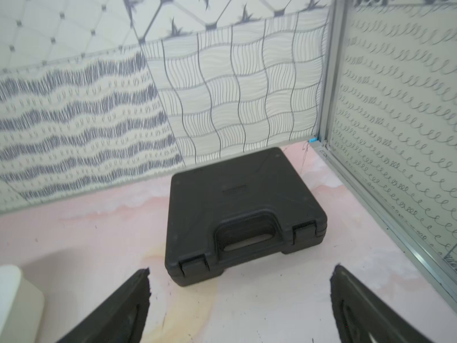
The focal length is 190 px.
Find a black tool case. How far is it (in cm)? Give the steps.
Location: (241, 200)
Edges: (166, 234), (308, 189)
Span in pixels = sqrt((308 - 166)^2 + (234 - 189)^2) = 149 px
True span: about 22.5 cm
Depth = focal length * true span / span in pixels = 190 * 22.5 / 149 = 28.7 cm
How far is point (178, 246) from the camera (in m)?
0.265
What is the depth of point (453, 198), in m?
0.275
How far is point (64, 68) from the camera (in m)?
0.363
